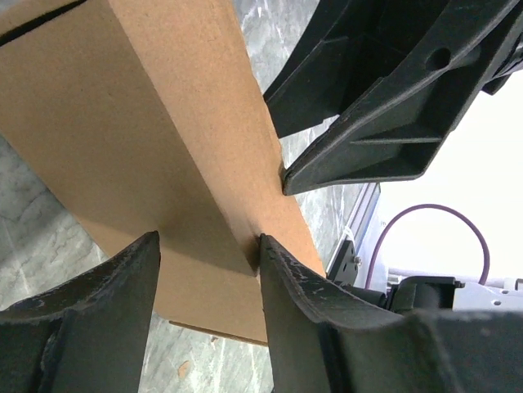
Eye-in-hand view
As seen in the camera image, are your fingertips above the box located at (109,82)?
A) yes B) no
B
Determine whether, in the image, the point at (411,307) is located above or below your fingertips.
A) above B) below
B
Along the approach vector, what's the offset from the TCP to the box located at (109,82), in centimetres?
1.1 cm
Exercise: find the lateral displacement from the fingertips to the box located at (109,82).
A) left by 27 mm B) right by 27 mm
A
